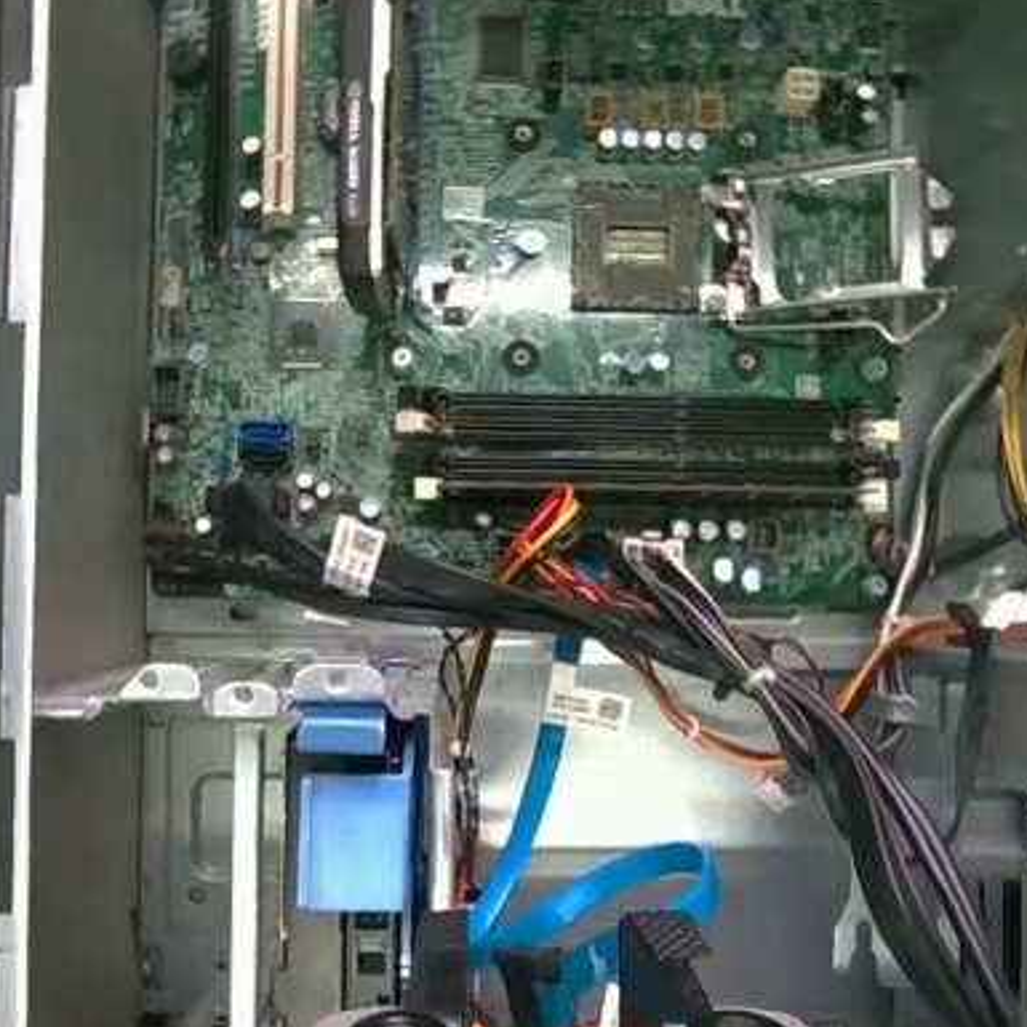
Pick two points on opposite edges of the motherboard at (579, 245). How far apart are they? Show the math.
Real span ~ 24.4 cm
Opposite edges: (159, 228), (905, 259)
Span in the image = sqrt((905 - 159)**2 + (259 - 228)**2) = 747 px
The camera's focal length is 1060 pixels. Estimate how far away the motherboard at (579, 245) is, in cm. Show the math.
Distance = focal length * real span / span in the image = 1060 * 24.4 / 747 = 34.6 cm
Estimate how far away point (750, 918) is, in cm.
36.4
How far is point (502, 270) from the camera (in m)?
0.35
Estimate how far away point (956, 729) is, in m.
0.31
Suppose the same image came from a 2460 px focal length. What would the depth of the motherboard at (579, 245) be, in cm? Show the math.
Distance = focal length * real span / span in the image = 2460 * 24.4 / 747 = 80.4 cm
